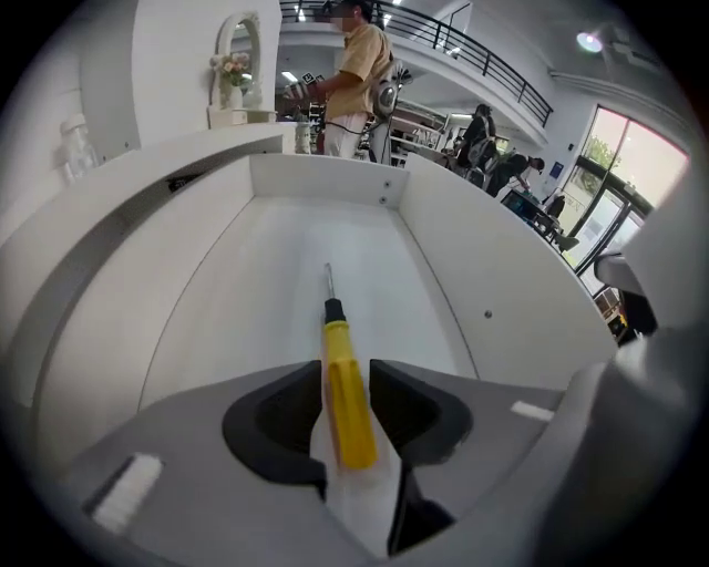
Prompt: Guess how far pixel 421,323 is from the lens.
Response: Approximately 156 mm.

Prompt: Does pixel 471,200 lie beyond 210 mm of the camera?
Response: No.

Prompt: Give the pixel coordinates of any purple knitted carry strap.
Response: I'd need a view that shows the purple knitted carry strap, and this one doesn't.

Prompt: Where in the image can you see any drawer?
Response: 277,277

Prompt: Along the viewing direction, how far away is the screwdriver?
Response: Approximately 90 mm.

